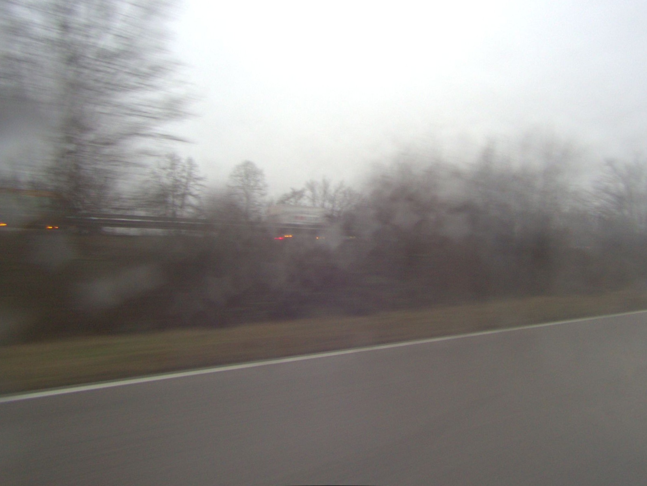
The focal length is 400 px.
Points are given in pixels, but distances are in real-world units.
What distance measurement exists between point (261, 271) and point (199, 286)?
161 cm

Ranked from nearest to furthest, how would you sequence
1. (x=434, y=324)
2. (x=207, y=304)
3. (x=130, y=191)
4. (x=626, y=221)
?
(x=434, y=324)
(x=207, y=304)
(x=130, y=191)
(x=626, y=221)

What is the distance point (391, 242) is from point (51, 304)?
9.48m

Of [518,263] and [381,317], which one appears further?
[518,263]

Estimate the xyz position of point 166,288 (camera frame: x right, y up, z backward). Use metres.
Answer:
(-3.58, -1.01, -9.21)

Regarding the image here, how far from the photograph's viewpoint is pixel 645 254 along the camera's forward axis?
2053 centimetres

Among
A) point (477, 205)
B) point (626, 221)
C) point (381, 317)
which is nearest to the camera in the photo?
point (381, 317)

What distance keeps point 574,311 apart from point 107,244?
1183cm

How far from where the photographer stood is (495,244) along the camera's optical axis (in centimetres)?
1494

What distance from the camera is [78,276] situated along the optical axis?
8.48m

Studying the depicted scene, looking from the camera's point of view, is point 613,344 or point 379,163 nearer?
point 613,344

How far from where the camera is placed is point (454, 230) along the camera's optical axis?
46.2 ft

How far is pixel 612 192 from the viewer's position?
2484 centimetres

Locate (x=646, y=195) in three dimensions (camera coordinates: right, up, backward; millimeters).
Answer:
(21436, 3026, -25836)

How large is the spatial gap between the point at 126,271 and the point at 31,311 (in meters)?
1.80

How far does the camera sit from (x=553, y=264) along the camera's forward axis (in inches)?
618

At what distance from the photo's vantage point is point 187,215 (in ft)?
34.9

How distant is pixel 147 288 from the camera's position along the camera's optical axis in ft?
29.3

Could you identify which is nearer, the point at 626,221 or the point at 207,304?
the point at 207,304

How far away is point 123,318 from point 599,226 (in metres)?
21.1

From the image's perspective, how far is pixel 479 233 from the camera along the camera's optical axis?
46.8 feet

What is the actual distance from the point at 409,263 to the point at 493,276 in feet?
12.9

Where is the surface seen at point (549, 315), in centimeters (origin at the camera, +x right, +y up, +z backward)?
(496, -153, -860)
